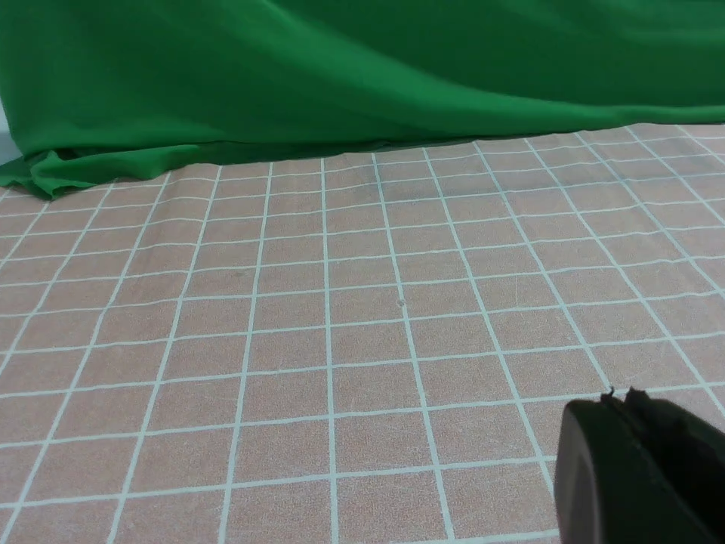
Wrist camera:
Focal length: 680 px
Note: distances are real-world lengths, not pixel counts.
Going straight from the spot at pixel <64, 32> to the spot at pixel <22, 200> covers 15 centimeters.
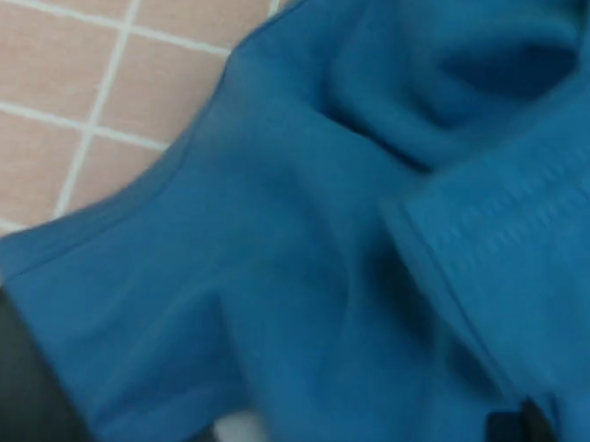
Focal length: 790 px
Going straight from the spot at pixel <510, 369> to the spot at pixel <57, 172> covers 17 centimeters.
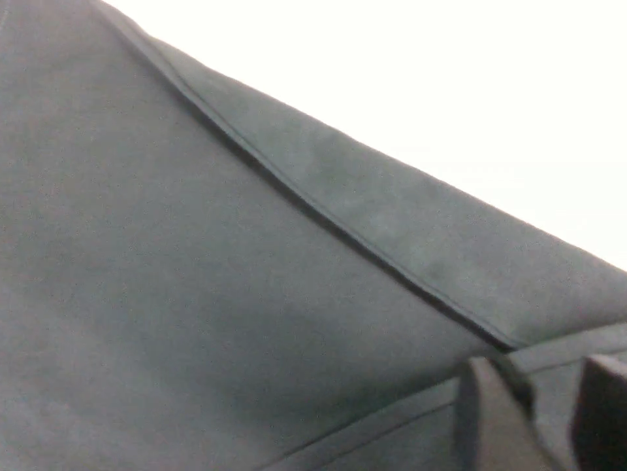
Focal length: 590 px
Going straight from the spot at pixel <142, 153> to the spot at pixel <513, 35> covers 15 centimeters.
